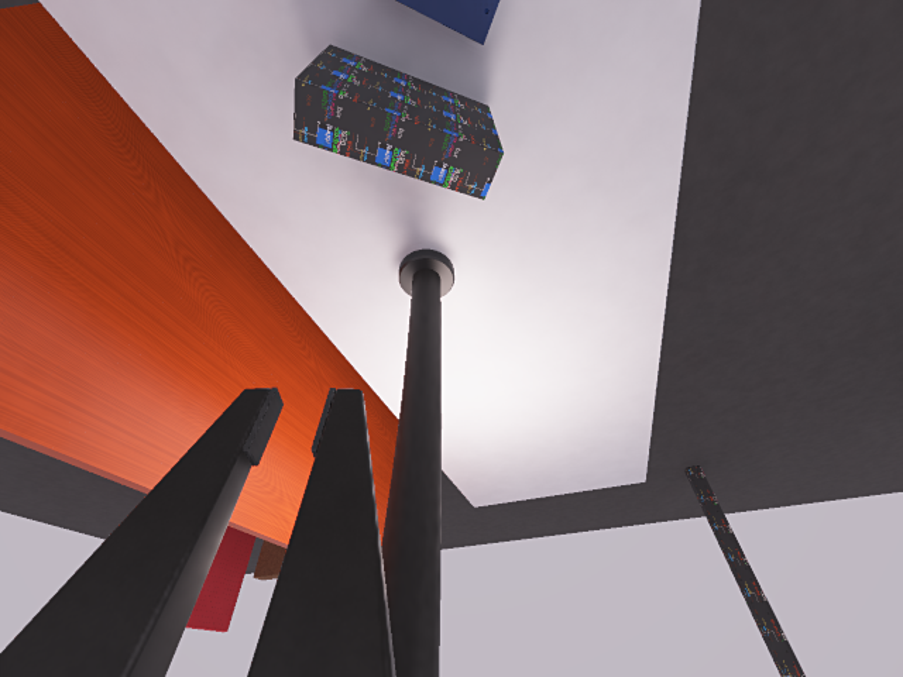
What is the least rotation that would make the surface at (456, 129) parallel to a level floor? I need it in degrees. 89
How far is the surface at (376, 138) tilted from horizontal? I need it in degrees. 0
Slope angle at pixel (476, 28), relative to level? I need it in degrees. 0
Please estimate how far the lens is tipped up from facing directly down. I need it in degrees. 47
